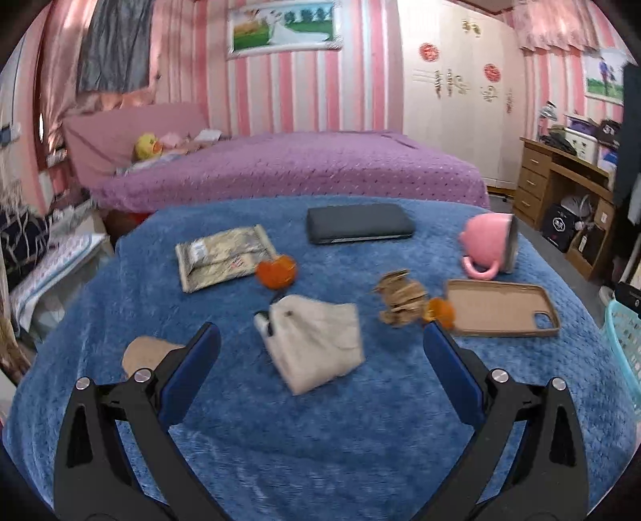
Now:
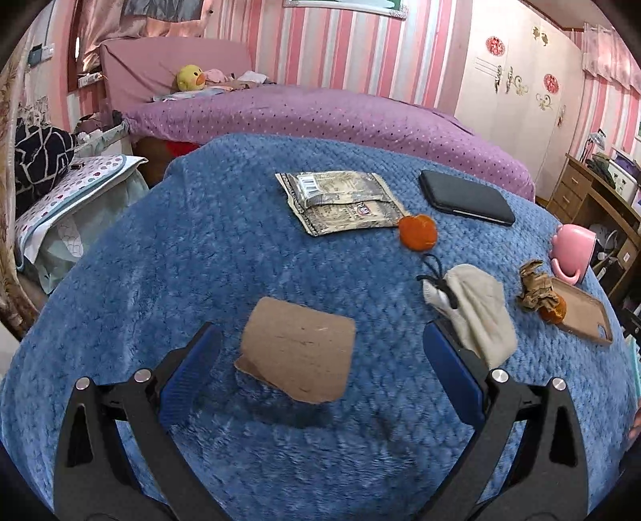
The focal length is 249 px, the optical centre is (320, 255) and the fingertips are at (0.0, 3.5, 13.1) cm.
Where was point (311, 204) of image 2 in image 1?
[194, 267]
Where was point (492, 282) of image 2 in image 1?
[323, 306]
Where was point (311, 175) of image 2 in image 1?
[202, 240]
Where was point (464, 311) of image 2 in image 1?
[279, 338]
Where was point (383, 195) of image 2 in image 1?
[258, 245]
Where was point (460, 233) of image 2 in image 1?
[336, 261]
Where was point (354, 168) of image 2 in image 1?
[244, 224]
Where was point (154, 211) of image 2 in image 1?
[100, 285]
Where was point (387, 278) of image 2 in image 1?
[237, 316]
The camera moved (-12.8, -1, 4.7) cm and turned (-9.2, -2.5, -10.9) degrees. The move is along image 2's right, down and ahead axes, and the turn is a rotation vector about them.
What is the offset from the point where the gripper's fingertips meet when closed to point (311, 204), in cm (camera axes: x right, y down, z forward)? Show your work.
Match in image 1: (194, 267)
Lens distortion: too large to triangulate
Estimated depth ~ 23.2 cm
Right of the camera = (x - centre x) * depth / focal length = (311 - 320) * 23.2 / 249 = -0.8 cm
Down from the camera = (y - centre y) * depth / focal length = (204 - 255) * 23.2 / 249 = -4.8 cm
From the fingertips = (right, down, depth) - fingertips = (-0.8, -4.8, 23.2) - (0.0, 3.5, 13.1) = (-0.8, -8.3, 10.1) cm
Between the fingers? no
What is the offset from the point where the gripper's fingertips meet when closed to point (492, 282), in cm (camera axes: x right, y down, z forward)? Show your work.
Match in image 1: (323, 306)
Lens distortion: too large to triangulate
Estimated depth ~ 15.7 cm
Right of the camera ~ 13.3 cm
Down from the camera ~ 2.1 cm
From the fingertips = (right, down, depth) - fingertips = (13.3, 2.1, 15.7) - (0.0, 3.5, 13.1) = (13.3, -1.4, 2.6) cm
Between the fingers? no
